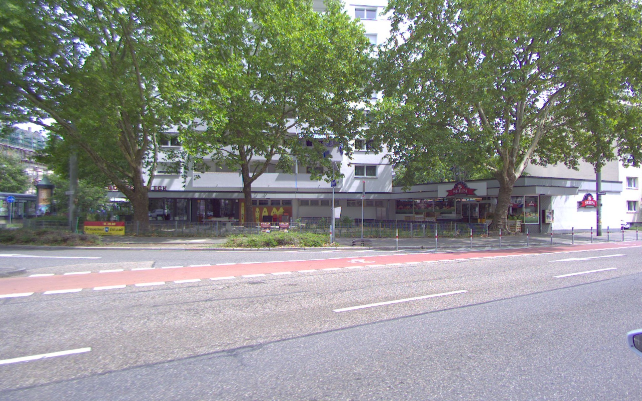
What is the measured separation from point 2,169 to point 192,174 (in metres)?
56.2

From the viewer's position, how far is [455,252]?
39.4ft

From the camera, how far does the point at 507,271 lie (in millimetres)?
8139

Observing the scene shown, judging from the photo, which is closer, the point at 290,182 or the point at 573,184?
the point at 573,184

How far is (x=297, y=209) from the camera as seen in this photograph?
34.4 metres

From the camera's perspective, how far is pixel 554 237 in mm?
20523

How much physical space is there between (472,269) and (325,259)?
159 inches

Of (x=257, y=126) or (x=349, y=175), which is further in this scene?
(x=349, y=175)

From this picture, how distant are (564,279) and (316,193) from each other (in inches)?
1049

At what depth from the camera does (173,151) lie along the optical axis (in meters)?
28.8

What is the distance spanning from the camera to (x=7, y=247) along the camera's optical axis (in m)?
13.0

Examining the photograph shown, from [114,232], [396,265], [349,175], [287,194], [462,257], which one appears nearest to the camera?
[396,265]

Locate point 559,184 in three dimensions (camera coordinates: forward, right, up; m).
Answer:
(24.52, 17.57, 1.31)

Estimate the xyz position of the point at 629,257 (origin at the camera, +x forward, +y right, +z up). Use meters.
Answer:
(10.48, 9.73, -1.67)

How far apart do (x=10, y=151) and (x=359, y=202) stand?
2759 inches

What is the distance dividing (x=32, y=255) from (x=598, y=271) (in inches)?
634

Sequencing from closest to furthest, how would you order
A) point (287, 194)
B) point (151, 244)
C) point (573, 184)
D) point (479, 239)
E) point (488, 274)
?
1. point (488, 274)
2. point (151, 244)
3. point (479, 239)
4. point (573, 184)
5. point (287, 194)

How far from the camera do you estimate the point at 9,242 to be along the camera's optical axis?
14.4 metres

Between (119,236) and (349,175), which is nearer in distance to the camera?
(119,236)

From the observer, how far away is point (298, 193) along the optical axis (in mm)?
32612

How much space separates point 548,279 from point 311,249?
8.18 meters

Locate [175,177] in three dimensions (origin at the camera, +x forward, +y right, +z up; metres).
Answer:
(33.30, -15.00, 2.48)

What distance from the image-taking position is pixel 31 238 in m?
14.7
